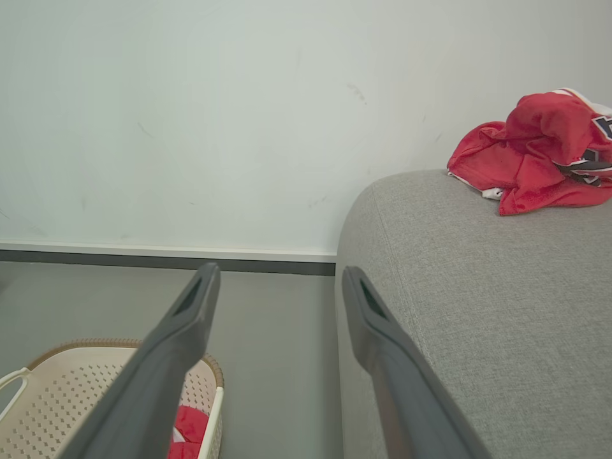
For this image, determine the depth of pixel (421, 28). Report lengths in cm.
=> 48.9
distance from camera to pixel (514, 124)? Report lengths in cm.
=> 34.7
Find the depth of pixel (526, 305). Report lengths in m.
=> 0.241
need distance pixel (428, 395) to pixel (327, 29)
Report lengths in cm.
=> 55.3
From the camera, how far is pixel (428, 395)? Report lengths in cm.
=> 6.5
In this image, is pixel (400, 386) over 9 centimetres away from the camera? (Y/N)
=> N.
